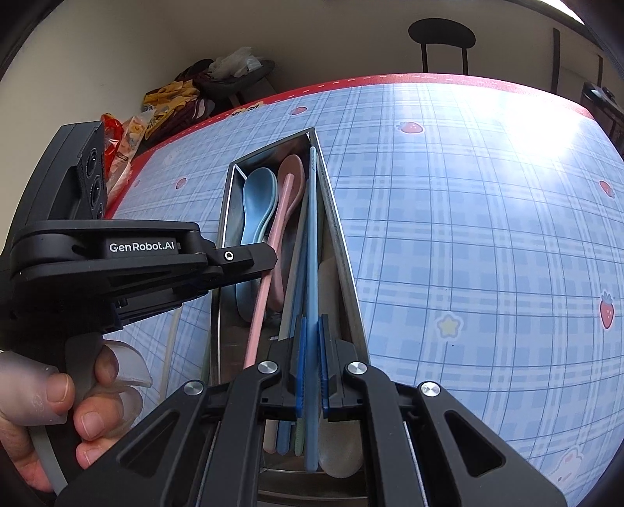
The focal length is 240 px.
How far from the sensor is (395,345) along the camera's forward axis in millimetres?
138

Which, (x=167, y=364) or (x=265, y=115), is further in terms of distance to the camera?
(x=265, y=115)

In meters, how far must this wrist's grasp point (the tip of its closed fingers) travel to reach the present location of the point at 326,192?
0.091

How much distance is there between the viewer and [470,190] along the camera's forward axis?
16.4 centimetres

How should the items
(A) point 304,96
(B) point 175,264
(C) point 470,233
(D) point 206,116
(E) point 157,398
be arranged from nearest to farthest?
(B) point 175,264, (C) point 470,233, (E) point 157,398, (A) point 304,96, (D) point 206,116

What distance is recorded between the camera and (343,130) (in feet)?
0.835

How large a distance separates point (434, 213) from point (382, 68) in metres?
1.019

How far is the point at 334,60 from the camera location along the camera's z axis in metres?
0.786

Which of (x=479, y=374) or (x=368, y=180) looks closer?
(x=479, y=374)

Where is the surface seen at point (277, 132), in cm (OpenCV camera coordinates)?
(-4.7, -17.9, 30.3)

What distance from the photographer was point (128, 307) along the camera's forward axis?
0.350ft

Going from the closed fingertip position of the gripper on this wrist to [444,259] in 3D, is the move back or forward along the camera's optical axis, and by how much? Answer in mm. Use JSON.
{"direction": "forward", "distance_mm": 21}

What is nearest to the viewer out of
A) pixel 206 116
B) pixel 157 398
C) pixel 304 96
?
pixel 157 398

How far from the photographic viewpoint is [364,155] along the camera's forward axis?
0.222m

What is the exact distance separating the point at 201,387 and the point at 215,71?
112.5cm

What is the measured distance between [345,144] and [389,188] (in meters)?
0.084

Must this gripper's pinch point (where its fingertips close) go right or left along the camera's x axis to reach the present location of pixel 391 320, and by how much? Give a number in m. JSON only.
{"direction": "right", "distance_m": 0.051}

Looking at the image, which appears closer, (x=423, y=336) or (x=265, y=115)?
(x=423, y=336)

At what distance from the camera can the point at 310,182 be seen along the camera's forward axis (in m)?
0.169

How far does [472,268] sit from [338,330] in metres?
0.103

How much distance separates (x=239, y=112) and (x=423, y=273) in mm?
460

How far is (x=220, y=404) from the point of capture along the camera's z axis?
0.213 ft

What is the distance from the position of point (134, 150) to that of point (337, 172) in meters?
0.864

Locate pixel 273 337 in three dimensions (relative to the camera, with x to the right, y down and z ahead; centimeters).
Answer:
(-2.7, 5.7, 16.7)

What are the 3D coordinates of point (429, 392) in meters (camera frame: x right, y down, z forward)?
(0.039, 0.044, 0.062)

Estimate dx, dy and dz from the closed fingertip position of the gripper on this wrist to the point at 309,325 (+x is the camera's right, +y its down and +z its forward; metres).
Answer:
(-0.002, -0.002, -0.009)

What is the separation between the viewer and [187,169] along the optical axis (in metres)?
0.364
